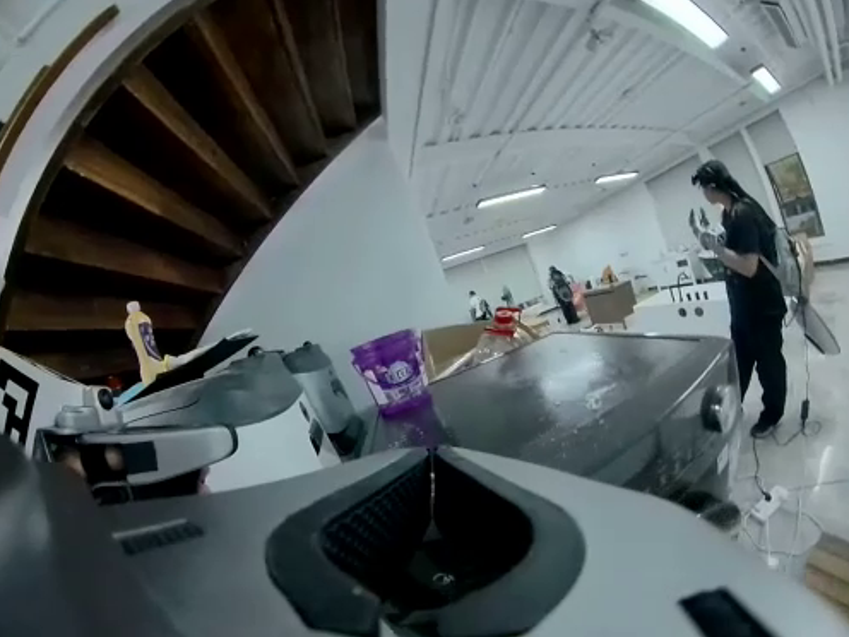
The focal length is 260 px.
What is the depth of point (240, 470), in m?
0.32
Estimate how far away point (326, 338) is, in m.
1.52
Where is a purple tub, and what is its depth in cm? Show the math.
Location: (391, 367)
Edge pixels: (367, 383), (423, 364)
Size in pixels = √((423 − 367)² + (383 − 364)²) = 59 px
True size ≈ 13.5 cm
Distance from the camera = focal length × true size / size in pixels = 260 × 13.5 / 59 = 59.5 cm
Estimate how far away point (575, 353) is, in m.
0.52
